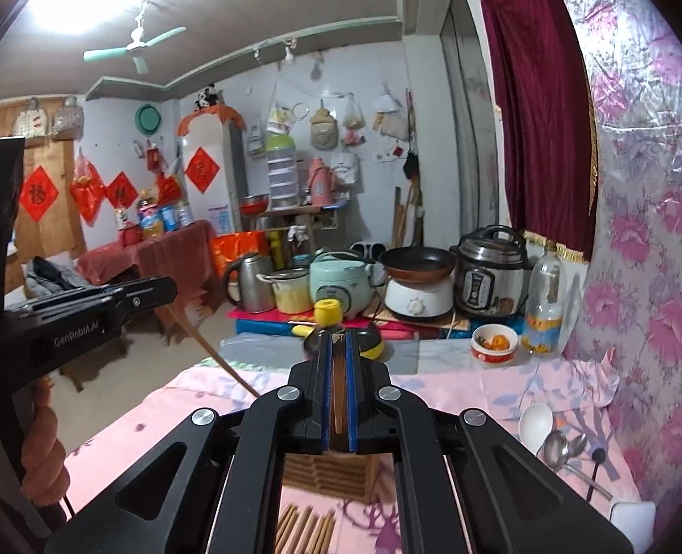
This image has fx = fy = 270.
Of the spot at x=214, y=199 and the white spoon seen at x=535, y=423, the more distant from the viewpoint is the spot at x=214, y=199.
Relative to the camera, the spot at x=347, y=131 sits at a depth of two hundred twelve centimetres.
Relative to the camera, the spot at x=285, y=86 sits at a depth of two hundred six centimetres.
